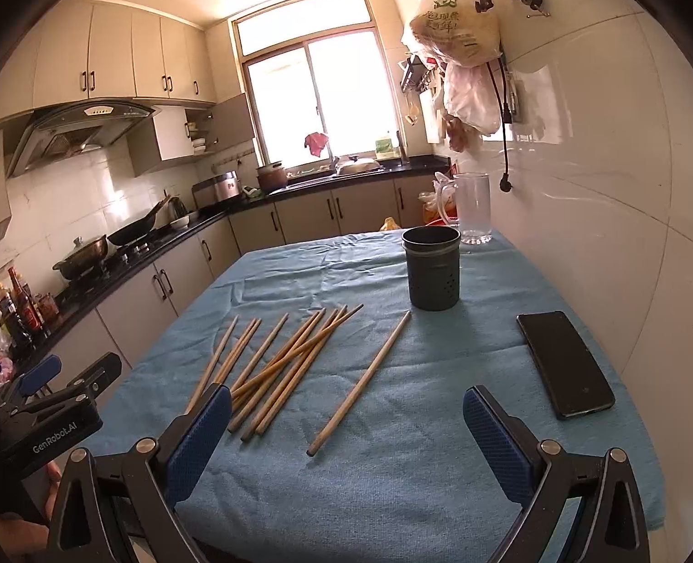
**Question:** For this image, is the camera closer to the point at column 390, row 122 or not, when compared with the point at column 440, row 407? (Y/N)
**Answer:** N

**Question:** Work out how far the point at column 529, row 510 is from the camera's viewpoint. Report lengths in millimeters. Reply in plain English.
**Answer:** Estimated at 37mm.

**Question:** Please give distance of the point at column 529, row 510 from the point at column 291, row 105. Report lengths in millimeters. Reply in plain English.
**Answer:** Around 2481mm.

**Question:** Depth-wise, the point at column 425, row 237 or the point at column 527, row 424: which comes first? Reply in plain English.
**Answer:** The point at column 527, row 424 is closer.

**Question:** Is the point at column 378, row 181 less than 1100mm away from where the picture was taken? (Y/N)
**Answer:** N

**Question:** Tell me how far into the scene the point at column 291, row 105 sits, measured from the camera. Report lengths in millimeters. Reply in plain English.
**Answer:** About 1944mm.

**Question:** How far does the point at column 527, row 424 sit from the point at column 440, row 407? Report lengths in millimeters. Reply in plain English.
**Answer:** Roughly 88mm in a straight line.

